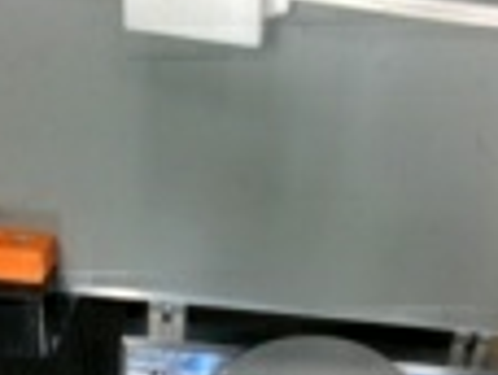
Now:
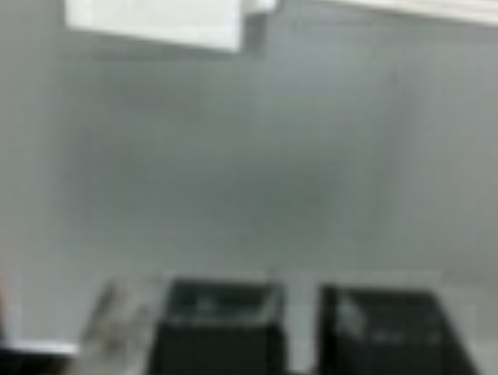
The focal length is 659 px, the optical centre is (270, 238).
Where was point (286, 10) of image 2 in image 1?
[297, 14]
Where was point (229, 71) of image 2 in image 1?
[250, 64]
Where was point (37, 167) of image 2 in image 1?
[92, 142]
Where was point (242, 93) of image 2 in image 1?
[261, 82]
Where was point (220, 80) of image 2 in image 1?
[243, 71]
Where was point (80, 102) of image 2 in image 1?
[129, 88]
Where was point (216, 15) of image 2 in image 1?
[240, 17]
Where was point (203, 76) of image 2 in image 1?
[229, 67]
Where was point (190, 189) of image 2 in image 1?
[216, 162]
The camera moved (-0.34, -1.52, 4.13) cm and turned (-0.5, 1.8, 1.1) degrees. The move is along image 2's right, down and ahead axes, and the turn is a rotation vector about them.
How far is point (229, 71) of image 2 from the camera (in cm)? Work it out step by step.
Match in image 1: (250, 64)
Lens distortion: small
Without the rotation = (250, 64) rotated by (0.5, -1.8, -1.1) degrees = (226, 58)
Shift in y = 58 − 71 = -13 px
Pixels from centre = 58 − 238 = -180 px
Depth = (focal length × move down − pixels from centre × move ahead) ÷ shift = (659 × (-1.52) − (-180) × 4.13) ÷ (-13) = (-1001.68 − (-743.4)) ÷ (-13) = -258.28 ÷ (-13) = 19.9 cm
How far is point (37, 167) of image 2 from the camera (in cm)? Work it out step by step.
Match in image 1: (92, 142)
Lens distortion: small
Without the rotation = (92, 142) rotated by (0.5, -1.8, -1.1) degrees = (67, 139)
Shift in x = 67 − 37 = 30 px
Pixels from centre = 67 − 270 = -203 px
Depth = (focal length × move right − pixels from centre × move ahead) ÷ shift = (659 × (-0.34) − (-203) × 4.13) ÷ 30 = (-224.06 − (-838.39)) ÷ 30 = 614.33 ÷ 30 = 20.5 cm
